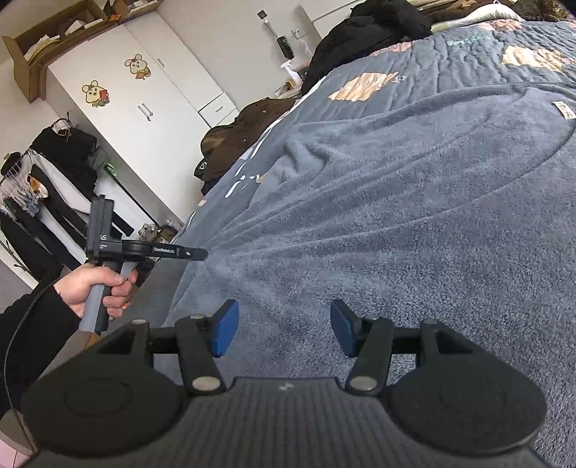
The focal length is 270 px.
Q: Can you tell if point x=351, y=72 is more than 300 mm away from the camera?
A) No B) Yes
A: B)
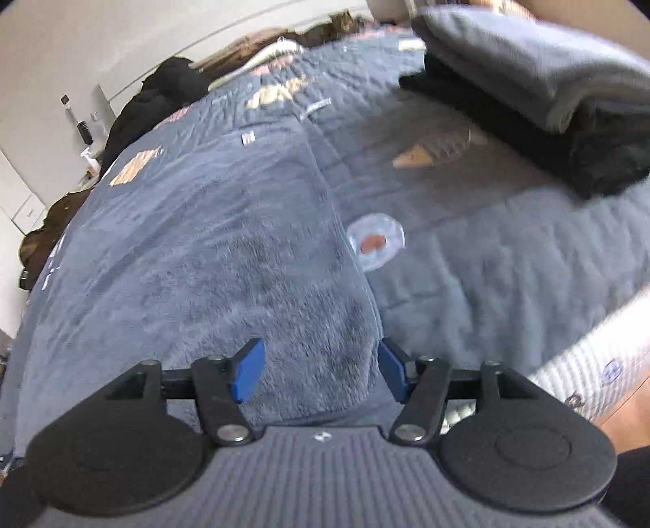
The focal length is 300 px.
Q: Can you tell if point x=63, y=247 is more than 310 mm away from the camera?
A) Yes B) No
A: A)
